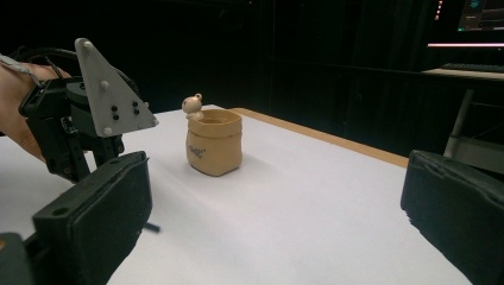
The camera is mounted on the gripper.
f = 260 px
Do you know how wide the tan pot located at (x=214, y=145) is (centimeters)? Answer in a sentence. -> To fit around the tan pot located at (x=214, y=145), the fingers should spread 7.6cm.
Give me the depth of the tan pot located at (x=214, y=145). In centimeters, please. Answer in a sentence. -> Measured from the camera, the tan pot located at (x=214, y=145) is 34.2cm away.
